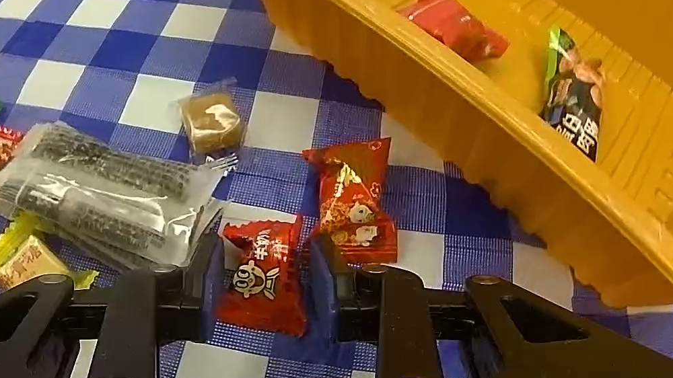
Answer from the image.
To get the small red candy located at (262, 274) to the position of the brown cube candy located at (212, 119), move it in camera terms 2 centimeters left, 4 centimeters up and 7 centimeters forward.
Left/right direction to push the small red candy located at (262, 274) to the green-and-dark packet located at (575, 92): right.
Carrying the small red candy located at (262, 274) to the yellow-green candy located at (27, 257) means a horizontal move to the left in the frame.
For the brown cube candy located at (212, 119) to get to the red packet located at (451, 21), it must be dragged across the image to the right.
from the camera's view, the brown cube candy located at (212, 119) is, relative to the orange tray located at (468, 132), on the left.
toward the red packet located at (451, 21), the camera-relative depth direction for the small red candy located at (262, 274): farther
